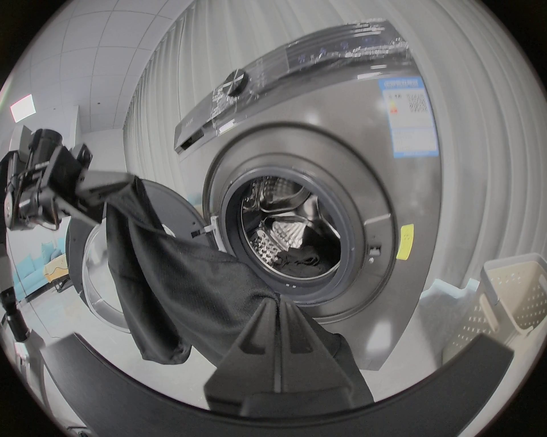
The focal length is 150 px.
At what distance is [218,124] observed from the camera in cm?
27.6

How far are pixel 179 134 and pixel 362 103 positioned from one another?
46.9 cm

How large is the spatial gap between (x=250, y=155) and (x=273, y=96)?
0.116 m

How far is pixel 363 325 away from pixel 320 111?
417 mm

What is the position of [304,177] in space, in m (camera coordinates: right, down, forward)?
(0.049, -0.067, 0.232)

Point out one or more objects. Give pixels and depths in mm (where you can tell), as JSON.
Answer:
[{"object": "black garment", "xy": [187, 284]}, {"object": "drum", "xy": [291, 228], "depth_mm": 634}]

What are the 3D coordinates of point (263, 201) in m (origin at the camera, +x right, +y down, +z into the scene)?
(-0.046, -0.076, 0.656)

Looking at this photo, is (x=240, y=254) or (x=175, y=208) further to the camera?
(x=240, y=254)

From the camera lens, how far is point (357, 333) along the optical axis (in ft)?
0.853

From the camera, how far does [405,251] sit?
17.6cm

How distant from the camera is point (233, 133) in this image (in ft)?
0.882

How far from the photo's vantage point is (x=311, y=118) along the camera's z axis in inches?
7.57

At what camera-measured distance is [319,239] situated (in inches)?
22.03

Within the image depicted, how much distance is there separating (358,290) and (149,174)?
7.784 feet

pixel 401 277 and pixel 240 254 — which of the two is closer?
pixel 401 277

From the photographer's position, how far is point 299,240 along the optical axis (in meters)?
0.615

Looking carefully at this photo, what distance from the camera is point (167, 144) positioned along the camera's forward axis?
1.132 m

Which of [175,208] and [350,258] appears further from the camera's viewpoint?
[175,208]
